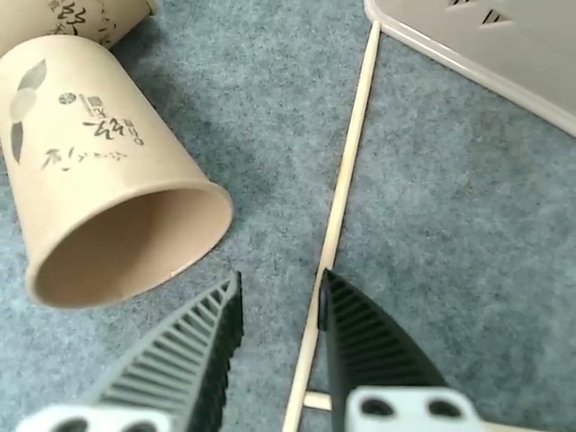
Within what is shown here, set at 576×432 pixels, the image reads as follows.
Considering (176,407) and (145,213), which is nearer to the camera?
(176,407)

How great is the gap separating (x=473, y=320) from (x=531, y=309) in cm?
2.1

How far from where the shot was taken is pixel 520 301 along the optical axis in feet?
0.490

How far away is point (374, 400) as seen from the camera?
0.245 feet

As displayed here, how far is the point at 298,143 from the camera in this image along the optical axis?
0.161 meters

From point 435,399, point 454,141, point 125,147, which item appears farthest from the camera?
point 454,141

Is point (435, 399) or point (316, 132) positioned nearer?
point (435, 399)

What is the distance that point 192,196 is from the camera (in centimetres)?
15.2

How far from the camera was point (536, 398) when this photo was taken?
0.472 feet

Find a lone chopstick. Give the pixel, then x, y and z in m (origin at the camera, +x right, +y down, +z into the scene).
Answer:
(346, 189), at (0.026, -0.009, 0.155)

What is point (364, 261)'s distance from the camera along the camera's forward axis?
0.153 meters

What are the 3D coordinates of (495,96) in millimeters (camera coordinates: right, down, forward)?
(84, -45, 159)

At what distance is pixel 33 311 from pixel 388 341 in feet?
0.448

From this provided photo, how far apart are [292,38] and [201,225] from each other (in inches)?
3.44

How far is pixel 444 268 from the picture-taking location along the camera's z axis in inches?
5.99

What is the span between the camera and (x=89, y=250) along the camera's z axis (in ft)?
0.474

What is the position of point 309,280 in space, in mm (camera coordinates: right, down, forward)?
(11, 26, 154)
